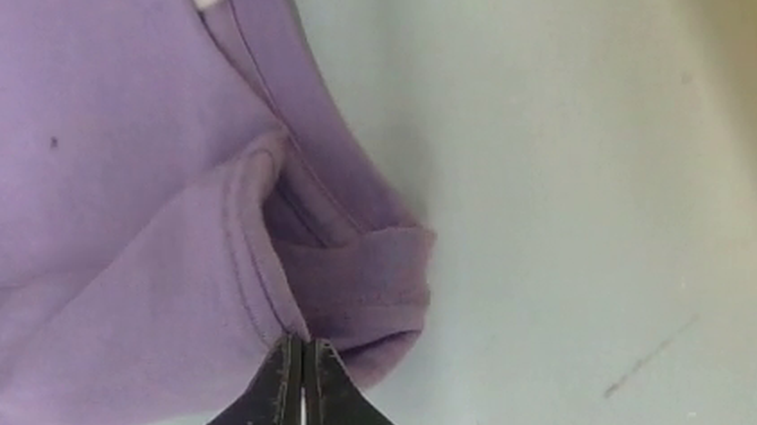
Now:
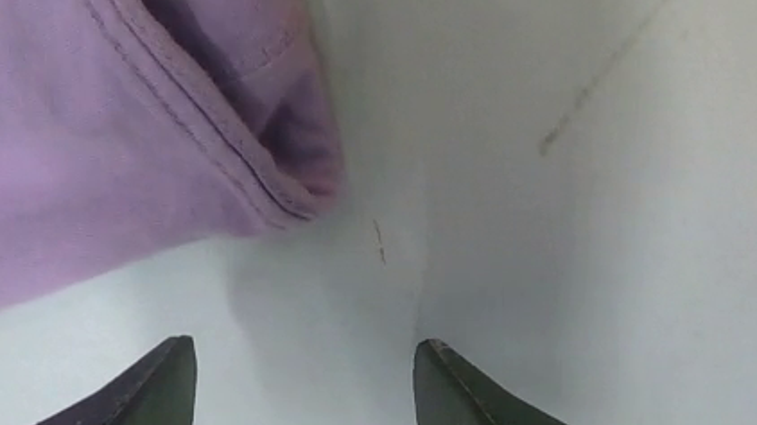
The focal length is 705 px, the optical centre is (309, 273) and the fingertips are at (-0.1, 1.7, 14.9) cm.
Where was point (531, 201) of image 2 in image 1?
out of view
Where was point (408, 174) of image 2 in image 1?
[504, 396]
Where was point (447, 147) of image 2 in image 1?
[536, 383]
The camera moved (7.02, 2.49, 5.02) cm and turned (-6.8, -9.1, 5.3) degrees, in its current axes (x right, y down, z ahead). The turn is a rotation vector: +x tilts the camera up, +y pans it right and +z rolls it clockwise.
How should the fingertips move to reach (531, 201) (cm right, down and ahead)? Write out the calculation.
Match in image 1: out of view, so can't triangulate
Depth by eye ≈ 13.2 cm
Right of the camera = (x - centre x) × depth / focal length = (531 - 309) × 13.2 / 705 = 4.2 cm
Down from the camera = (y - centre y) × depth / focal length = (201 - 273) × 13.2 / 705 = -1.3 cm
Offset = (right, down, depth) - fingertips = (4.2, -1.3, 13.2) - (-0.1, 1.7, 14.9) = (4.3, -3.0, -1.7) cm
Would closing now pinch that exact spot? no
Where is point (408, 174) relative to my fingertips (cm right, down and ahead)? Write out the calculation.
Match in image 1: (504, 396)
Lens distortion: small
Without the rotation = (504, 396) rotated by (6.8, 9.1, -5.3) degrees = (635, 291)
Parallax in x = 635 - 408 = 227 px
Pixels from centre = 635 - 309 = 326 px
Depth = (focal length × move right - pixels from centre × move ahead) / parallax = (705 × 7.02 - 326 × 5.02) / 227 = (4949.1 - 1636.52) / 227 = 3312.58 / 227 = 14.6 cm
Right of the camera = (x - centre x) × depth / focal length = (408 - 309) × 14.6 / 705 = 2.1 cm
Down from the camera = (y - centre y) × depth / focal length = (174 - 273) × 14.6 / 705 = -2.1 cm
Offset = (right, down, depth) - fingertips = (2.1, -2.1, 14.6) - (-0.1, 1.7, 14.9) = (2.2, -3.8, -0.3) cm
Would closing now pinch that exact spot? no
